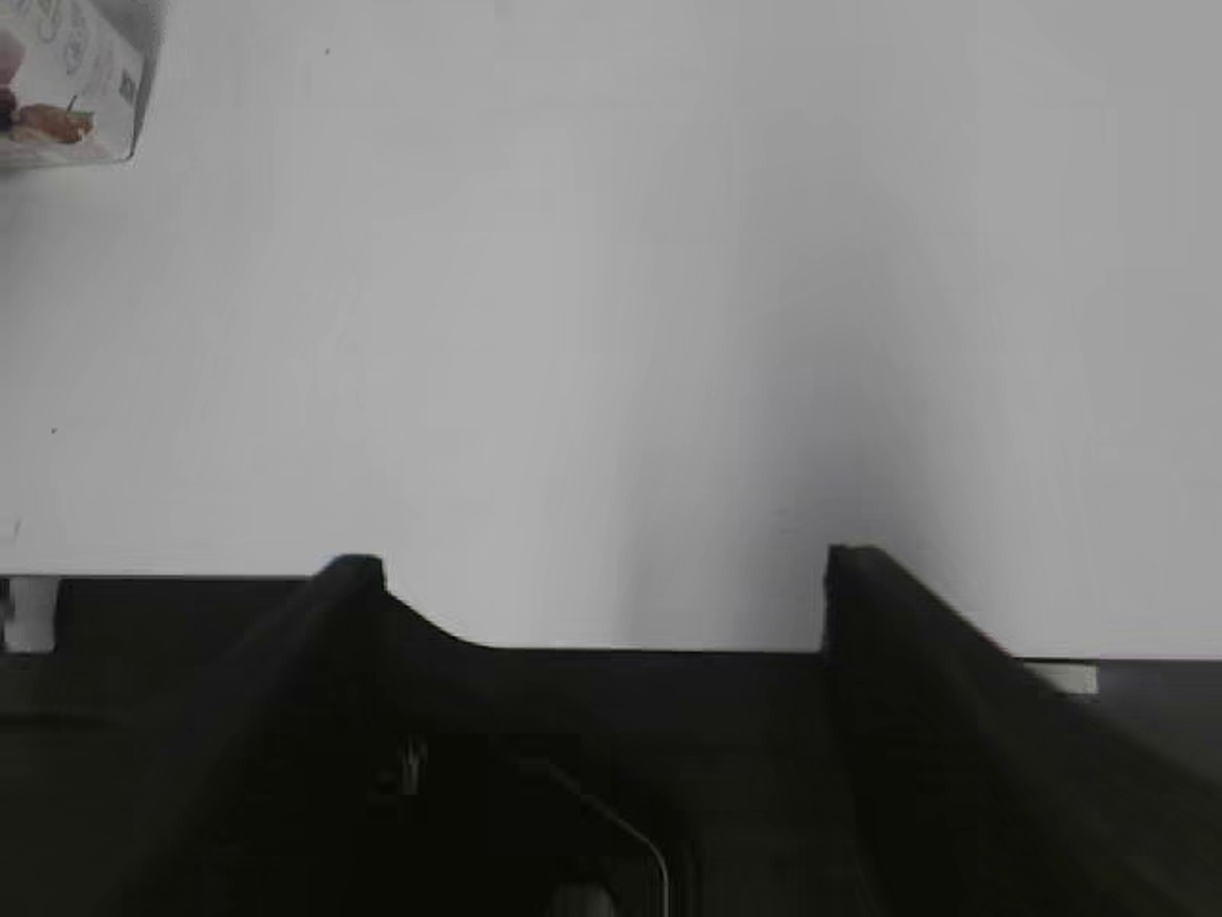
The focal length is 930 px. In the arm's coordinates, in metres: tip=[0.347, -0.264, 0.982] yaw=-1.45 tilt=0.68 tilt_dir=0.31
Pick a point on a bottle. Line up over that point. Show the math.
Bottle: pixel (58, 86)
Where the gripper would land: (683, 636)
Error right in the picture ≈ -0.213 m
Error up in the picture ≈ 0.192 m
Picture right, in the arm's axes = (cos(yaw), sin(yaw)) = (cos(-1.45), sin(-1.45)) = (0.121, -0.993)
Picture up, in the arm's axes = (-sin(yaw), cos(yaw)) = (0.993, 0.121)
Move = error right · picture right + error up · picture up = -0.213 · (0.121, -0.993) + 0.192 · (0.993, 0.121) = (0.165, 0.235) m
Target = tip + move = (0.347, -0.264) + (0.165, 0.235) = (0.512, -0.029) m
Distance to move = √(0.165² + 0.235²) = 0.287 m
Lined up before the move (within 0.02 m)? 0.287 ≥ 0.02, so no
